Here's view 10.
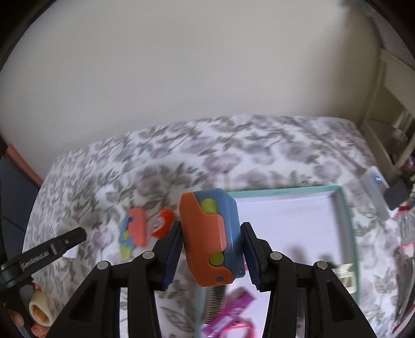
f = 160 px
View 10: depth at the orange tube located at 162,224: 24cm
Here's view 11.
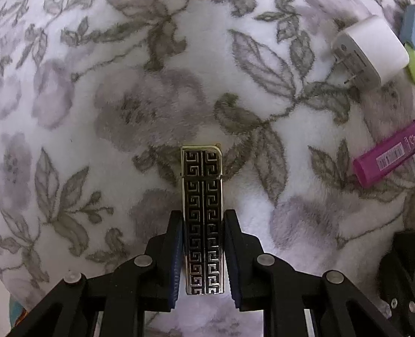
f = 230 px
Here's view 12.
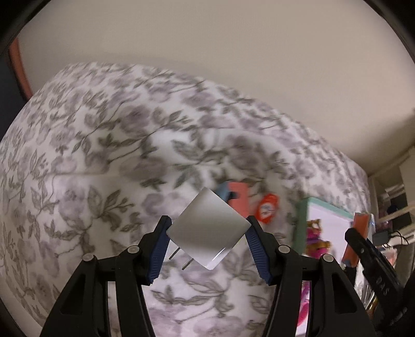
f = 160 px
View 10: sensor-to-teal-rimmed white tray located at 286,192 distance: 22cm
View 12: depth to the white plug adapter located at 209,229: 9cm
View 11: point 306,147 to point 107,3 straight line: 18cm
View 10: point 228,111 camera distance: 39cm
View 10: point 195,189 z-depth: 28cm
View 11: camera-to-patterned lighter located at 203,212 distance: 11cm
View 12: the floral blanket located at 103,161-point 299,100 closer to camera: the floral blanket located at 103,161
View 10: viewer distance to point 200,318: 17cm
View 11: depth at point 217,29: 13cm
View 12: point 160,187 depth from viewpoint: 23cm
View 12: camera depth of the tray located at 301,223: 23cm
